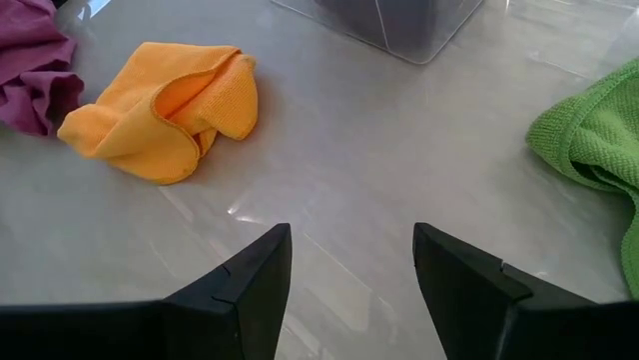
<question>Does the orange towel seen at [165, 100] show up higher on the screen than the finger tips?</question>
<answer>yes</answer>
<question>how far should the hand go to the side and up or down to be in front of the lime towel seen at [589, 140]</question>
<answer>right by 14.0 cm, then up by 1.3 cm</answer>
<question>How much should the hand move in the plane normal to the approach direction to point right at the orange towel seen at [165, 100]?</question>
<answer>left by 13.7 cm, then up by 2.6 cm</answer>
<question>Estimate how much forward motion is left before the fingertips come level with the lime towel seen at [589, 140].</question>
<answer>8.4 cm</answer>
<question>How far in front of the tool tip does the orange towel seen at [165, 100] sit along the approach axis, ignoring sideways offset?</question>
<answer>16.3 cm</answer>
